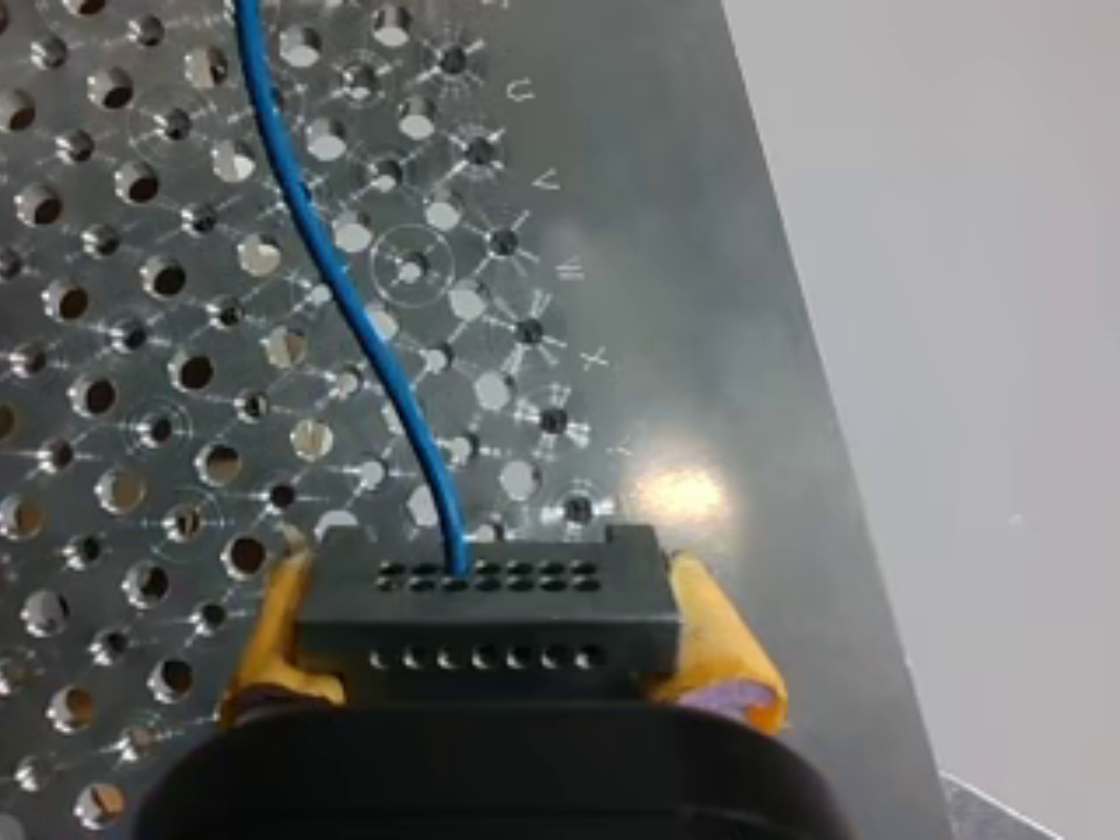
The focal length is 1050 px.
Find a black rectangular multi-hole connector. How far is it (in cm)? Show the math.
Location: (554, 624)
Opposite edges: (298, 617), (676, 612)
Size in pixels = √((676 - 298)² + (617 - 612)²) = 378 px
Actual size ≈ 4.0 cm
Depth = focal length × actual size / size in pixels = 1050 × 4.0 / 378 = 11.1 cm
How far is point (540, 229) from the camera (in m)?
0.227
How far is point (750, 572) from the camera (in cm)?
22.9
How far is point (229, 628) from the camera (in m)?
0.216
